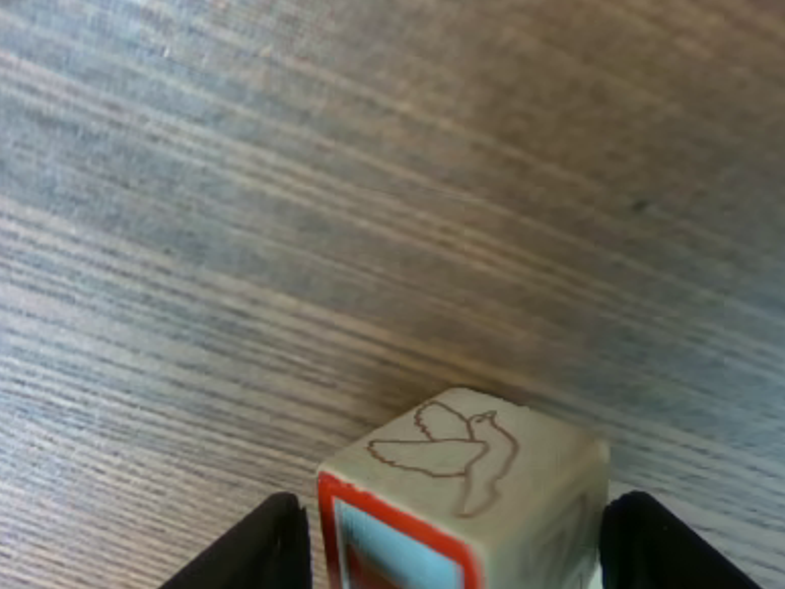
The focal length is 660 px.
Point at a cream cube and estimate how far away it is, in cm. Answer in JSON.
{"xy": [467, 492], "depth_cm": 8.5}
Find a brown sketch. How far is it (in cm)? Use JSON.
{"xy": [467, 451], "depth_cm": 9.4}
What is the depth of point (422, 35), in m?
0.10
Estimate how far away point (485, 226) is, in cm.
10.7
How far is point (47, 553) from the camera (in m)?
0.12
